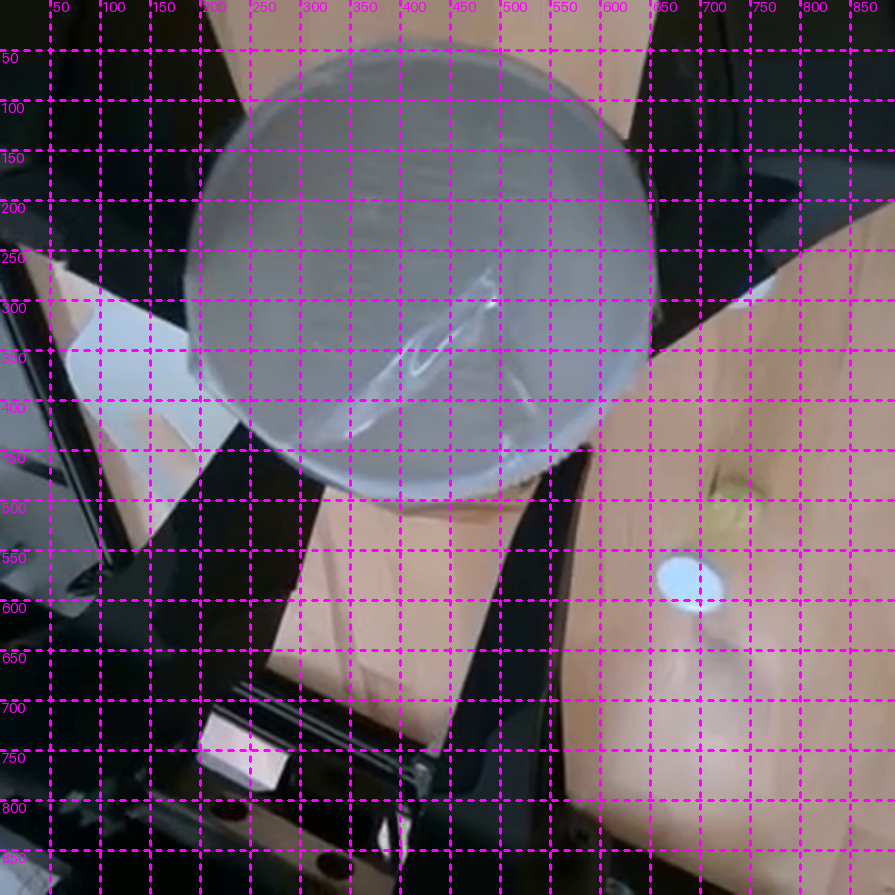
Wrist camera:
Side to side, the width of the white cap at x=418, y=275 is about 1.8 in.
